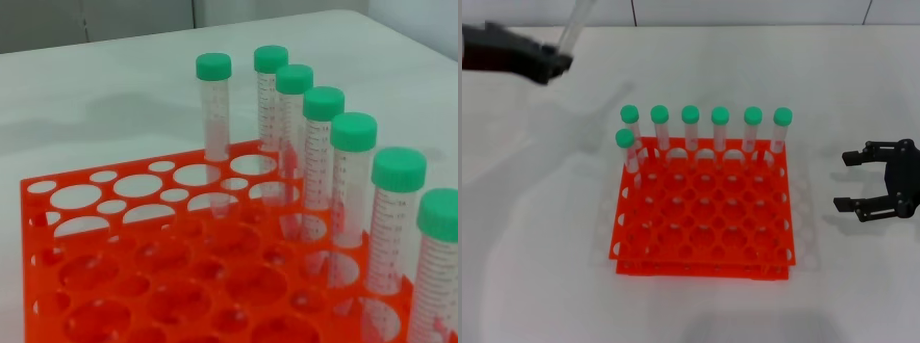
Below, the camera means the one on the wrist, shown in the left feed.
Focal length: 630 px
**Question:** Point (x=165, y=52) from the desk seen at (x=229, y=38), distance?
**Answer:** roughly 9.3 cm

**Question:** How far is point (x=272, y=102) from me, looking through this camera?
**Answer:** roughly 38.7 cm

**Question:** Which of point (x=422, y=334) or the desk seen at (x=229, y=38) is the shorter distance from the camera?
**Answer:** point (x=422, y=334)

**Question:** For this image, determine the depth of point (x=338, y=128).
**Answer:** roughly 28.8 cm

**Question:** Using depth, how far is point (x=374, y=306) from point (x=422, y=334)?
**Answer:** roughly 3.4 cm

